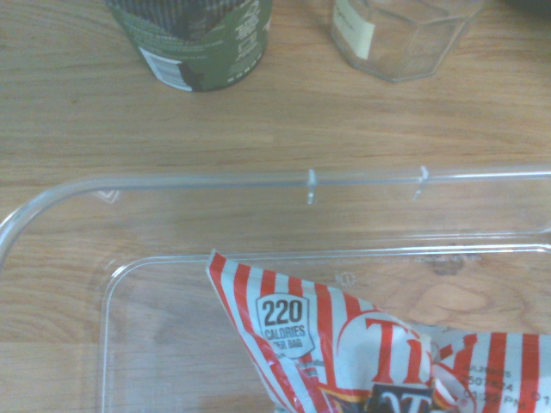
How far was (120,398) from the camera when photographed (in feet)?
0.76

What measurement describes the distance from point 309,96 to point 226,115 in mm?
44

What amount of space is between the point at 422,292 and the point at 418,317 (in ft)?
0.04

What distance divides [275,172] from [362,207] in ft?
0.15

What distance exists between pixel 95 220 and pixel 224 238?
0.201 ft

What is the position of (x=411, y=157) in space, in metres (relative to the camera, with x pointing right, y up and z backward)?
(0.069, 0.025, -0.265)

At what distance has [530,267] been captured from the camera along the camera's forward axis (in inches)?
9.97

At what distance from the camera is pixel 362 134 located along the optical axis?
0.876 ft

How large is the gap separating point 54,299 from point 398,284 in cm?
16.0

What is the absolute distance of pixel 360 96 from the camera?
10.71 inches

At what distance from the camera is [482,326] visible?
24.5cm

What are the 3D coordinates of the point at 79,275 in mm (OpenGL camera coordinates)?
(-91, -32, -243)

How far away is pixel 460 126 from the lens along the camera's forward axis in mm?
270

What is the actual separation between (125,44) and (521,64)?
20.9cm

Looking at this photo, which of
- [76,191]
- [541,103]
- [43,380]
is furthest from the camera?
[541,103]

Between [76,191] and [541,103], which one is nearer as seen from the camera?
[76,191]

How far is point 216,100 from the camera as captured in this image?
268 mm

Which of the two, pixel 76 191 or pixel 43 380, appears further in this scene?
pixel 43 380

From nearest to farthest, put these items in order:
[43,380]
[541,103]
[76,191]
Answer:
[76,191] < [43,380] < [541,103]

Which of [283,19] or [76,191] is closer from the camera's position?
[76,191]

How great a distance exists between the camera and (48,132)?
0.855ft

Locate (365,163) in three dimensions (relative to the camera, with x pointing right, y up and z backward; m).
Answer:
(0.046, 0.022, -0.263)

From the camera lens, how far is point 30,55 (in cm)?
27.0
